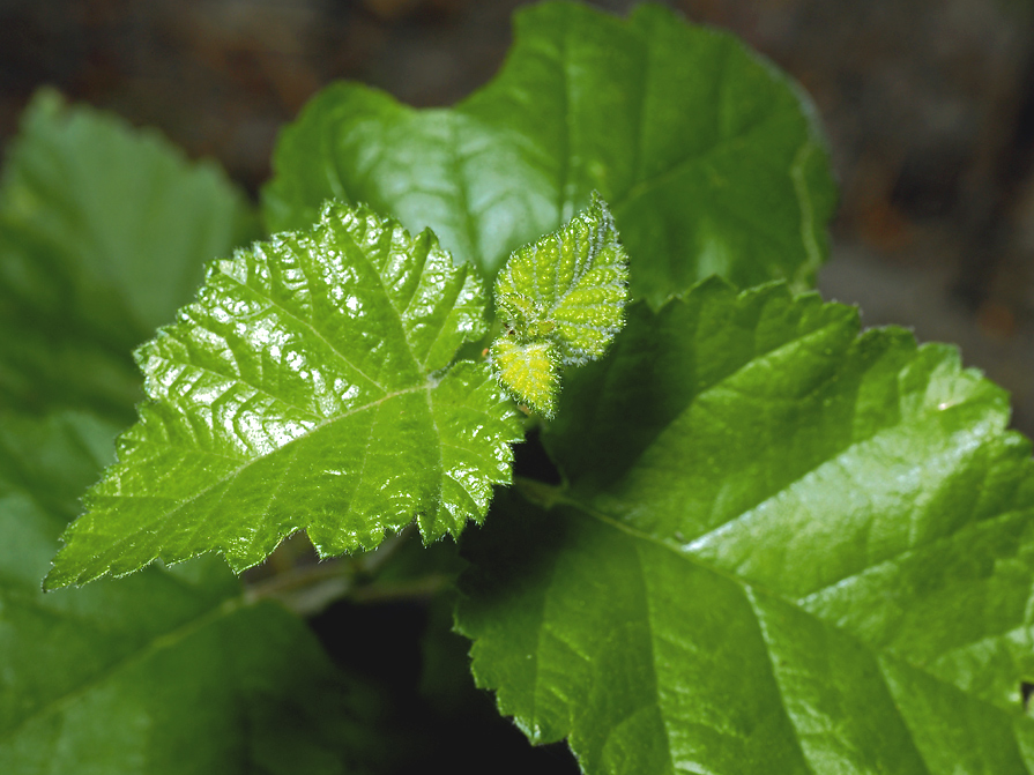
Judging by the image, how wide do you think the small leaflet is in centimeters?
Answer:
approx. 1.1 cm
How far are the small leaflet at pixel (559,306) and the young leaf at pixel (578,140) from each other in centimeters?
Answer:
approx. 3.8 cm
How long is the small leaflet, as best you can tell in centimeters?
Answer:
approx. 1.7 cm
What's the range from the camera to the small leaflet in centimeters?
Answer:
approx. 11.6 cm
